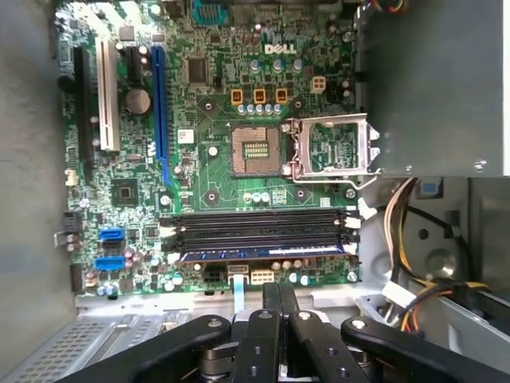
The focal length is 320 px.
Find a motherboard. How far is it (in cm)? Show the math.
Position in the image: (213, 171)
Opposite edges: (65, 148), (367, 148)
Apparent size = 367 - 65 = 302 px
Real size ≈ 24.3 cm
Distance = focal length · real size / apparent size = 320 · 24.3 / 302 = 25.7 cm
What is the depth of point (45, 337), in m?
0.229
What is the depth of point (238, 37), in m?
0.259
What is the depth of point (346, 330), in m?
0.104
